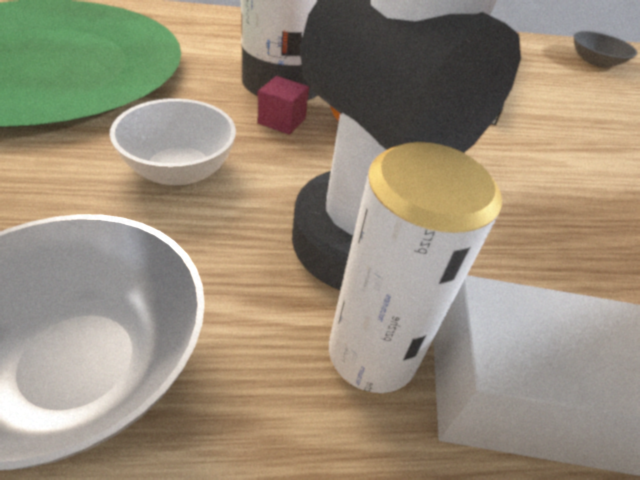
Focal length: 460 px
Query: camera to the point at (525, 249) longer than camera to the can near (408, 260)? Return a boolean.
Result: true
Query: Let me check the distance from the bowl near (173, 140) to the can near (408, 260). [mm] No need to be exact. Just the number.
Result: 278
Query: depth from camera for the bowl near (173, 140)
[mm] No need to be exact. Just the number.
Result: 389
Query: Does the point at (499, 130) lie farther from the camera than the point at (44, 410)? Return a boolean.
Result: true
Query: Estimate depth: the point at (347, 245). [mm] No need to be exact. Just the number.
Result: 288
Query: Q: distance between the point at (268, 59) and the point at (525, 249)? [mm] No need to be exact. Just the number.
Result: 284
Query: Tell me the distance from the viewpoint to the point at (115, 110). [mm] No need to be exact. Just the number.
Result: 424
